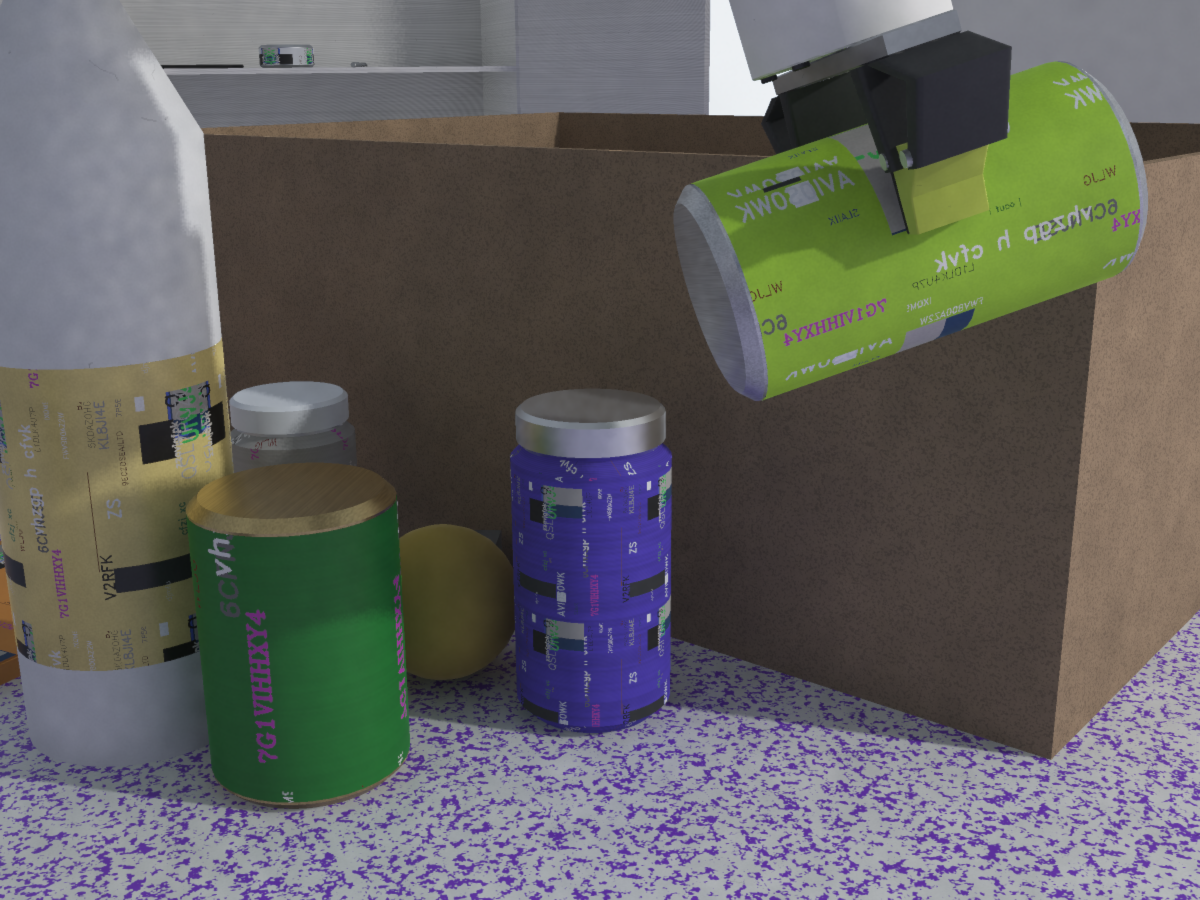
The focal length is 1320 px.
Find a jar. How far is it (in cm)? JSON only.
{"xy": [592, 558], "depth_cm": 49.7}
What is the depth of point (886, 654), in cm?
53.8
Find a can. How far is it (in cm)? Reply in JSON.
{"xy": [871, 289], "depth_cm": 35.7}
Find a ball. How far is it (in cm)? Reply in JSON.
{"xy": [454, 601], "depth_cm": 53.7}
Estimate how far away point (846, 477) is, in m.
0.532
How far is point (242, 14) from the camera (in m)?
2.264
